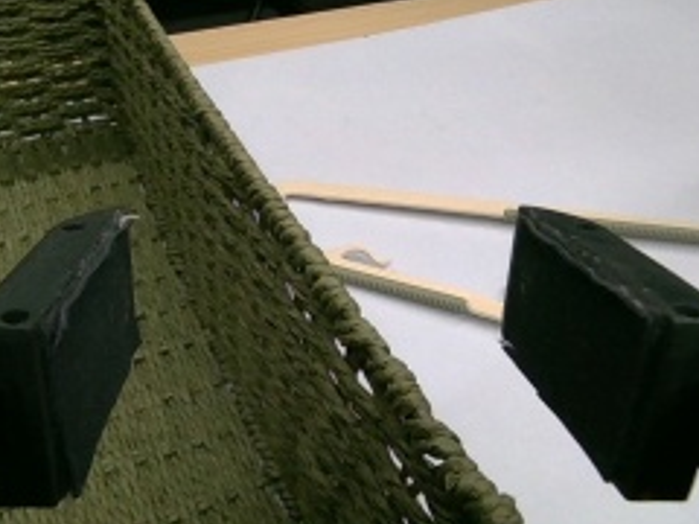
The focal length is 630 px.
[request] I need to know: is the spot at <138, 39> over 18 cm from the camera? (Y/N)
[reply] Y.
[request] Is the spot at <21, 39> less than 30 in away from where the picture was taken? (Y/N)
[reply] Y.
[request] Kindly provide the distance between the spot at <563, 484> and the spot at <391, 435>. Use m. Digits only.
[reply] 0.150
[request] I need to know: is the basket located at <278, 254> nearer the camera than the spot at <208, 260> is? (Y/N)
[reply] Y.
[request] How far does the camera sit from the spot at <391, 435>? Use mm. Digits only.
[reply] 140
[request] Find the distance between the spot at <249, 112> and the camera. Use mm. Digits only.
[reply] 436
